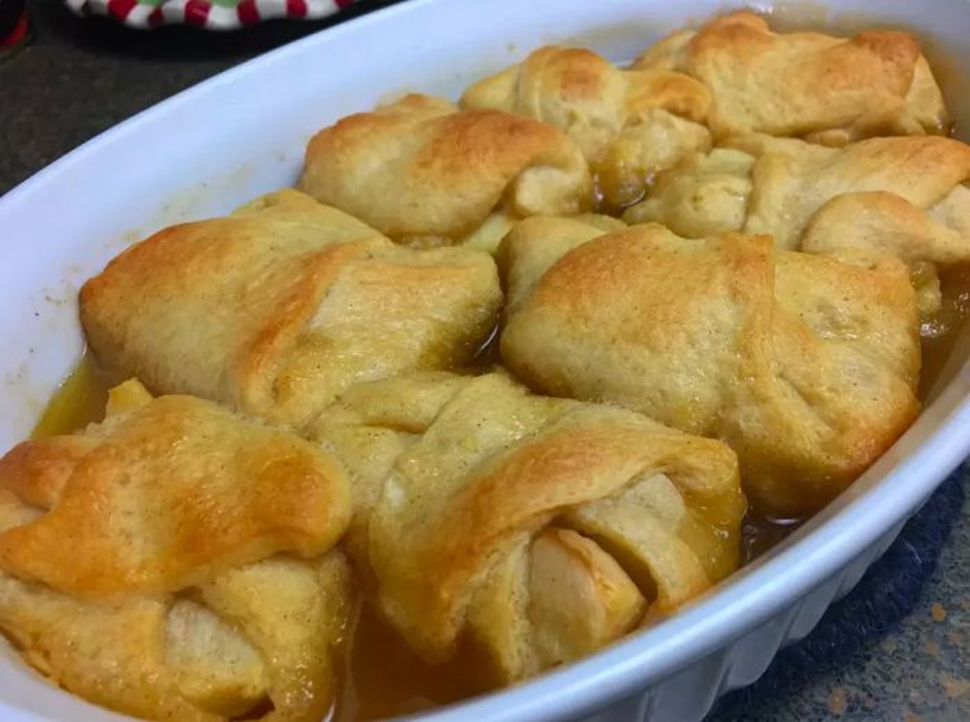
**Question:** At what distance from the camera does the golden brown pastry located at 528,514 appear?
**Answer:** Approximately 29.4 centimetres.

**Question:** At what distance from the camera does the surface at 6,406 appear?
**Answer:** Approximately 37.8 centimetres.

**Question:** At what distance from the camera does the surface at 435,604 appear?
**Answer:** Approximately 30.0 centimetres.

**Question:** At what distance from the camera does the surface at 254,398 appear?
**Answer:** Approximately 34.1 centimetres.

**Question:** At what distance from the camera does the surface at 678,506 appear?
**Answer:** Approximately 31.2 centimetres.

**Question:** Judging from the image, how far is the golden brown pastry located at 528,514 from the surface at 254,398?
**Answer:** It's about 7.9 centimetres.

